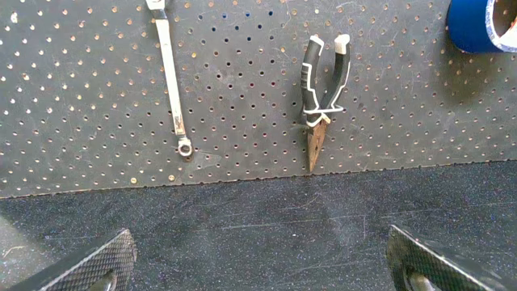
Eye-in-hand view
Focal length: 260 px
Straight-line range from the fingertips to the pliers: 9.9 inches.
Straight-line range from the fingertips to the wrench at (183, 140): 10.4 inches.
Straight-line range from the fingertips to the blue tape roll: 13.1 inches.
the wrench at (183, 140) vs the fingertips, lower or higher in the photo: Higher.
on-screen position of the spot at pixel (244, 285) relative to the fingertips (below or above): Below.
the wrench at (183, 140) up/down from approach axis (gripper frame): 2.8 inches down.
